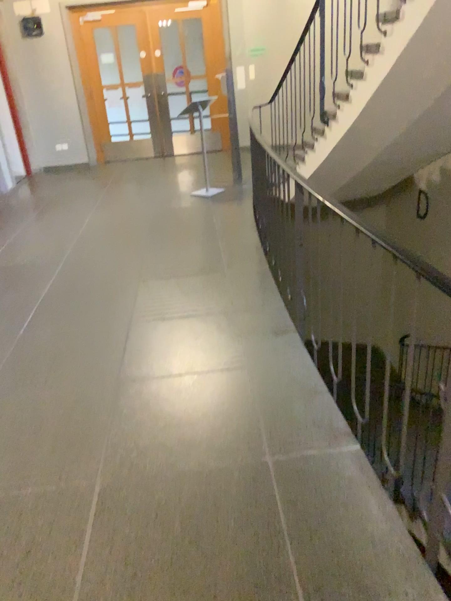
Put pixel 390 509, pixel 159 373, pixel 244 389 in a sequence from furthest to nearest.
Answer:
pixel 159 373, pixel 244 389, pixel 390 509

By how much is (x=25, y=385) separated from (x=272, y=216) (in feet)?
6.66

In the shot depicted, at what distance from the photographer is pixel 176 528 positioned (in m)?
1.74

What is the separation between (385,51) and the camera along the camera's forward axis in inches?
121

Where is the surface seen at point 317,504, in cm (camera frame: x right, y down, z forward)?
(33, 75, 178)

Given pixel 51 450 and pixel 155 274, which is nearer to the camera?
pixel 51 450

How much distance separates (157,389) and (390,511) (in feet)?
4.00

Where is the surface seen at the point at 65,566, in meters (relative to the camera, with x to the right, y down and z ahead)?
(-0.52, 0.90, 1.64)

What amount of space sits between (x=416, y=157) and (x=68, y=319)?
3.35 m

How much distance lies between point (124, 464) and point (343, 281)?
1172 millimetres

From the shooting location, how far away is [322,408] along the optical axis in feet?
7.41

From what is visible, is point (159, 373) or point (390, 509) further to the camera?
point (159, 373)

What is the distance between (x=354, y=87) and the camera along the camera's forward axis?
3.69 meters

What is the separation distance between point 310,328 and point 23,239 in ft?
11.4

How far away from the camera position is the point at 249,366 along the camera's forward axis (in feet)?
8.59

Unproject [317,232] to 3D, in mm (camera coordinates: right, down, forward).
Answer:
(422, -280, 2268)

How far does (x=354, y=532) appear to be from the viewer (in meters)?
1.66

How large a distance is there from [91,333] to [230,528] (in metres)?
1.69

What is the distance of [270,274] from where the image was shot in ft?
12.2

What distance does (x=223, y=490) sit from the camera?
6.18ft

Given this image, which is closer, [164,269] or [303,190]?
[303,190]

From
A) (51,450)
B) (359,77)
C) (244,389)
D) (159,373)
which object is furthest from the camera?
(359,77)

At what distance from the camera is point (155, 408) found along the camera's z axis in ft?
7.74
